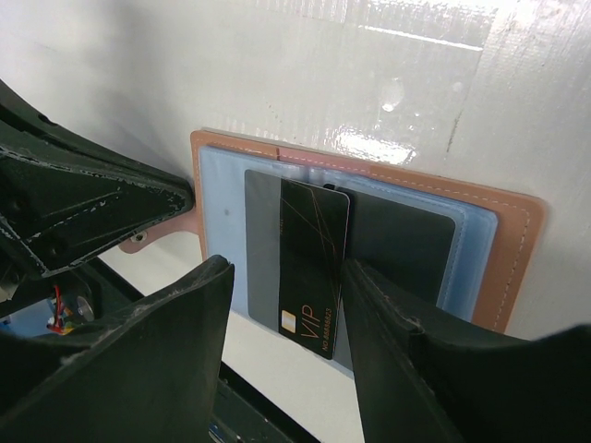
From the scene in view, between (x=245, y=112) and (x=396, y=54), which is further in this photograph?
(x=245, y=112)

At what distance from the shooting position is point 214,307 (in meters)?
0.114

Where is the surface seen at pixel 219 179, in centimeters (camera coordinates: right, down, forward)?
(-3.7, -2.0, 18.3)

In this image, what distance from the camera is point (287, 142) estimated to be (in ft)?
0.527

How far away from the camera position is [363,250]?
0.478ft

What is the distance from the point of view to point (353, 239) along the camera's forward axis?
147 millimetres

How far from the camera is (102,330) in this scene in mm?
69

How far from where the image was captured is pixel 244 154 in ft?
0.572

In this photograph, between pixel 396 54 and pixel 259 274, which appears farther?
pixel 259 274

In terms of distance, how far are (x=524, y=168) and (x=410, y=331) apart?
0.239ft

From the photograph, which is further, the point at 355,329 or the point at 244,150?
the point at 244,150

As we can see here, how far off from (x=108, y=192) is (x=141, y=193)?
16mm

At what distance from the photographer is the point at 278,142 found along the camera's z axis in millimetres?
164

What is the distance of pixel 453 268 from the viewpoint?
127 millimetres

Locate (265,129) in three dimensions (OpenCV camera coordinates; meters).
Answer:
(-0.013, -0.041, 0.165)

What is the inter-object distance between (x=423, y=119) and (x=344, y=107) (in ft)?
0.100

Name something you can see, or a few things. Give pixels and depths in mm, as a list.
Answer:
- card holder (223, 185): 183 mm
- black VIP card (314, 268): 162 mm
- grey card (263, 250): 179 mm
- dark card (406, 242): 134 mm

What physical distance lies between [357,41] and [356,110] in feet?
0.078
